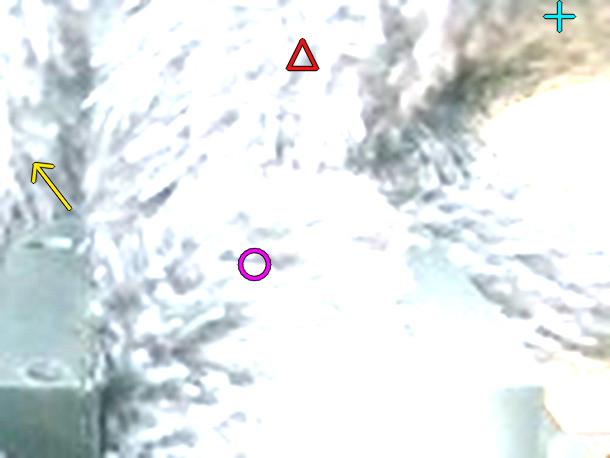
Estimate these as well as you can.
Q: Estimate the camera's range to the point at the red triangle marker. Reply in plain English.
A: The point at the red triangle marker sits 8.8 cm from the camera.
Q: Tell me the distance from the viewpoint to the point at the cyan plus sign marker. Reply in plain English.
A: From where the picture was taken, the point at the cyan plus sign marker is about 10.2 cm away.
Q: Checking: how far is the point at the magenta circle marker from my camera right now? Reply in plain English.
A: As far as I can tell, the point at the magenta circle marker is 8.0 cm from the camera.
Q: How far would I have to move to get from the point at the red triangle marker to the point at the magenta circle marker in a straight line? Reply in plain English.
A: The Euclidean distance from the point at the red triangle marker to the point at the magenta circle marker measures 2.0 cm.
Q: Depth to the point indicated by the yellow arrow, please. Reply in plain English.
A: The distance from the camera to the point indicated by the yellow arrow comes out to 9.3 cm.
